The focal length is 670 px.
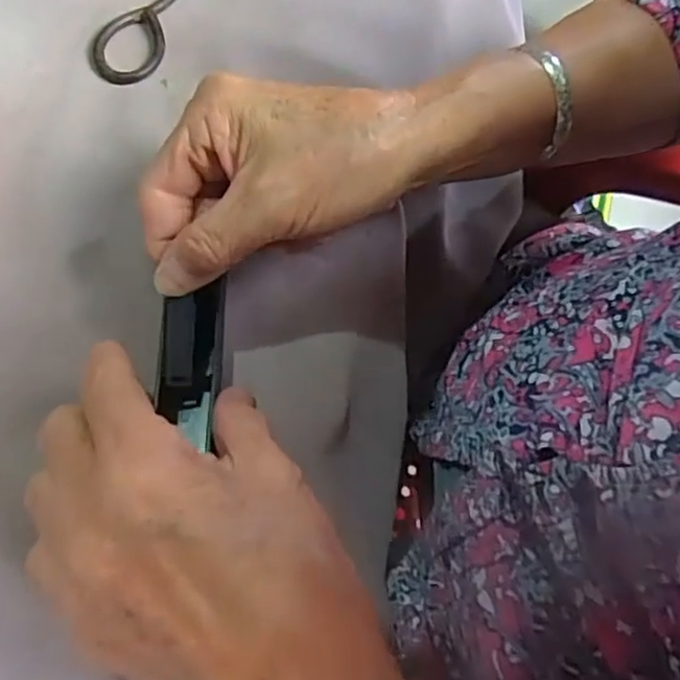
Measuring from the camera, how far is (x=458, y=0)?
424mm

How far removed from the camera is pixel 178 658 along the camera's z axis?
191 millimetres

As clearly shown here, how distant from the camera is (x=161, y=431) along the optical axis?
203 mm

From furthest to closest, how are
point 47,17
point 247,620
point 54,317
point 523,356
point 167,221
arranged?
point 47,17
point 523,356
point 54,317
point 167,221
point 247,620

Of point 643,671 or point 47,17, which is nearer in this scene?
point 643,671

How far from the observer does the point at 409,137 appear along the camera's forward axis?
241 millimetres

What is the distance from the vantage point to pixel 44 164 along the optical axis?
0.33m

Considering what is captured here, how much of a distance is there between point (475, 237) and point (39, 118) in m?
0.26

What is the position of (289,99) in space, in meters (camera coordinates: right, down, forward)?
(-0.019, -0.090, 0.238)

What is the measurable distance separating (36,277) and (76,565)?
0.503 feet

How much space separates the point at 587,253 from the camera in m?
0.40

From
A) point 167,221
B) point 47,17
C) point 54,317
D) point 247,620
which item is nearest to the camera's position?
point 247,620

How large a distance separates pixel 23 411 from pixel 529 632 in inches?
8.69

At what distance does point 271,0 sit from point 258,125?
8.35 inches

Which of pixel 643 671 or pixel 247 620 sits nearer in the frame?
pixel 247 620

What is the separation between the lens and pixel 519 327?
360 mm

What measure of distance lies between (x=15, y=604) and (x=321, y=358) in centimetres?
14.8

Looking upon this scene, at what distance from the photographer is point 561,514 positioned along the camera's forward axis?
10.46 inches

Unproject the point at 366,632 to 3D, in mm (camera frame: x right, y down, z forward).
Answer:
(6, 77, 198)

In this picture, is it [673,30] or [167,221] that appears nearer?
[167,221]

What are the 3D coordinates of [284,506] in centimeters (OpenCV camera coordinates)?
(-1.8, 4.8, 21.0)

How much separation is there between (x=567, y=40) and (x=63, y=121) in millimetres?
259

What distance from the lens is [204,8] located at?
38.1 cm
